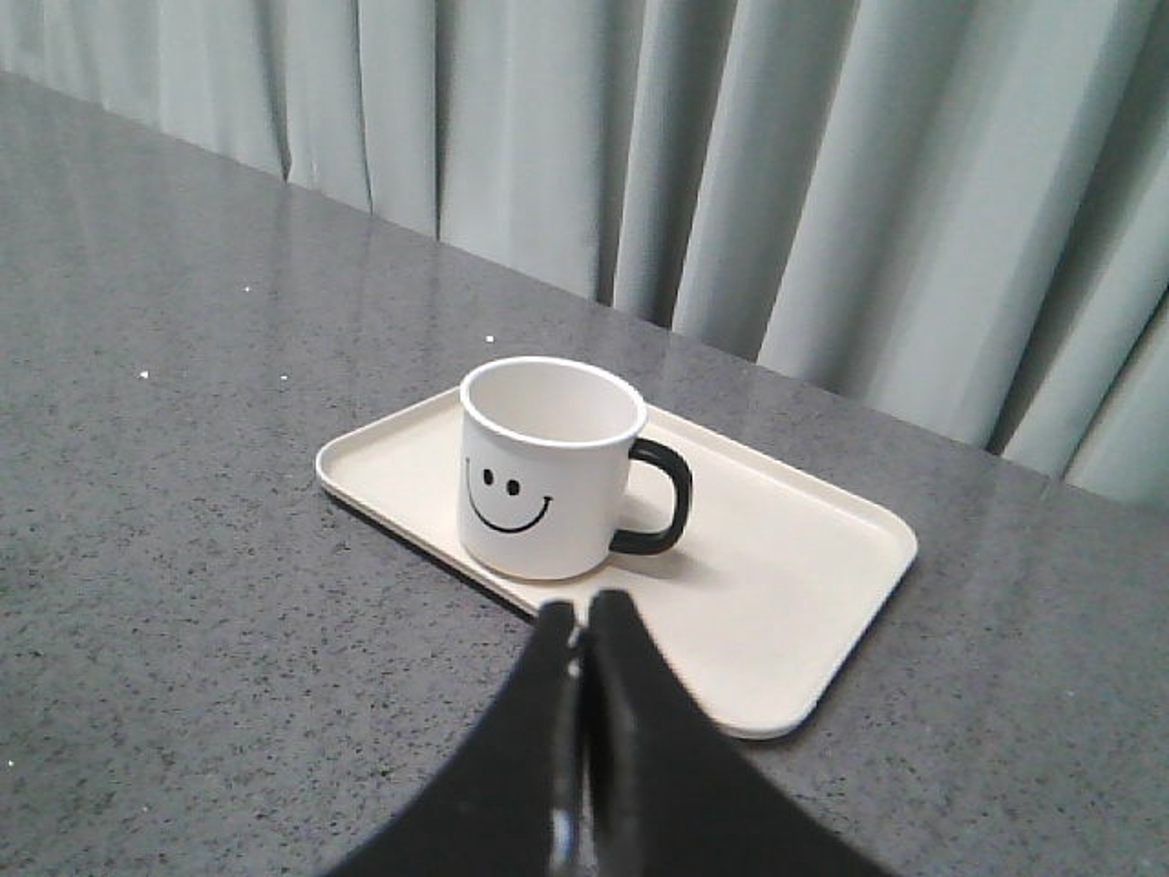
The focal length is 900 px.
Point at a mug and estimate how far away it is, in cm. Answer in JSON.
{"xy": [554, 424], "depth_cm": 49.5}
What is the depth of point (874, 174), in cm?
65.2
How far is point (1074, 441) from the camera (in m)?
0.630
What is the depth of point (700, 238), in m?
0.742
